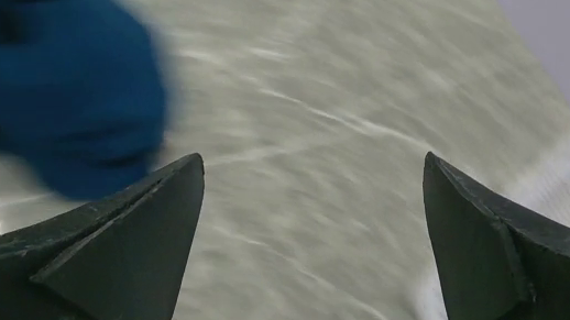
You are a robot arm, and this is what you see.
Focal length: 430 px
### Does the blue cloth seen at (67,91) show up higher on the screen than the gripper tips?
Yes.

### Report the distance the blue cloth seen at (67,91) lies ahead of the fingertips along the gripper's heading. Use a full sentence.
Looking down the gripper's axis, the fingertips are behind the blue cloth seen at (67,91) by 15.7 cm.

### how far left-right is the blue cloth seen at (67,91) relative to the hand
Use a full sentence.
Lining my fingers up with the blue cloth seen at (67,91) takes a sideways move of 21.0 cm to the left.

